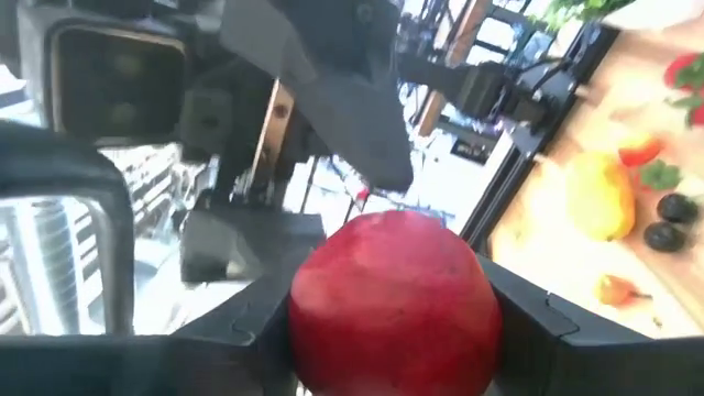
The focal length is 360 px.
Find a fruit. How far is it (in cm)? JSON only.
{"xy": [394, 314], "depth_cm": 6.5}
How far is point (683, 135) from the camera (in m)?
0.316
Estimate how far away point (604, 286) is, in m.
0.326
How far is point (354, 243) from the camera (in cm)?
7.5
